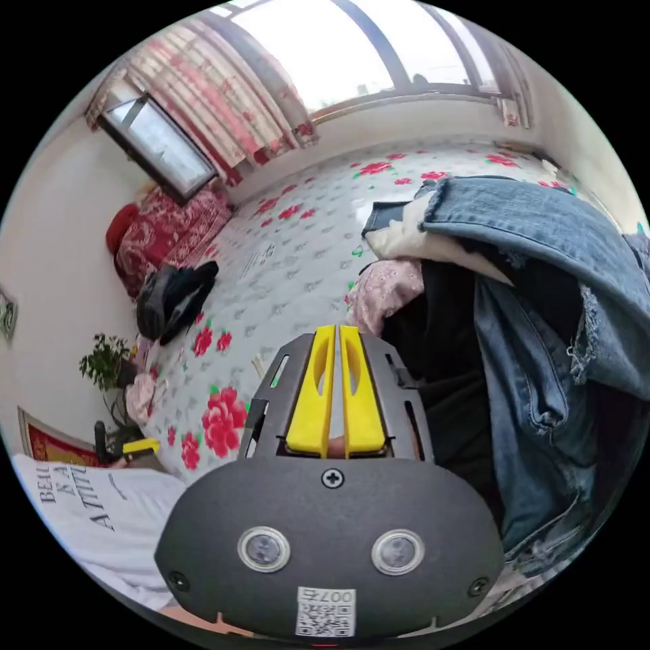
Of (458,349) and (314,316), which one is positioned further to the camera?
(314,316)

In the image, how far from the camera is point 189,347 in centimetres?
76.0

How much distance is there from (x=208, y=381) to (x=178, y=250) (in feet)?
4.23

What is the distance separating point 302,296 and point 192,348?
0.59m

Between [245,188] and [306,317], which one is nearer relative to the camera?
[306,317]

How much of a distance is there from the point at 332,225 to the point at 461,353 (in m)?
0.69

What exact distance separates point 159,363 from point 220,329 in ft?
2.07

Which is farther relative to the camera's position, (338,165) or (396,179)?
(338,165)

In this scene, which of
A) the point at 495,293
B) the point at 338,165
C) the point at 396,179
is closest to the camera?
the point at 495,293

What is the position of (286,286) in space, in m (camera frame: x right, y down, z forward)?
(-0.137, -0.156, 0.636)

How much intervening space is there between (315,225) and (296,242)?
0.12 meters

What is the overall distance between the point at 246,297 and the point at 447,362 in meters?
0.71

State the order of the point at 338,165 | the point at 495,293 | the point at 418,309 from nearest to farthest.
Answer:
the point at 495,293 → the point at 418,309 → the point at 338,165

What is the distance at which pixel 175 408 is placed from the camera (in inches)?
24.41

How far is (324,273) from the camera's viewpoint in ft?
1.92

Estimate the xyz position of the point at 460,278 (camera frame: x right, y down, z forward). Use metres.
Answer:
(0.201, -0.079, 0.238)

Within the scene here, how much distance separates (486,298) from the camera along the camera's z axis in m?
0.20

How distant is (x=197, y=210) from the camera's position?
1263mm

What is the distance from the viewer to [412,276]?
0.953 ft

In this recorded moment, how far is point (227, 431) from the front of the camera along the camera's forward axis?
457 millimetres

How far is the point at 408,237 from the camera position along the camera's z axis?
0.973 ft

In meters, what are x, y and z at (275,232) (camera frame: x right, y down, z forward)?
(-0.272, -0.522, 0.908)

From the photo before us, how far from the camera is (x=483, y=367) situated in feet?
0.63
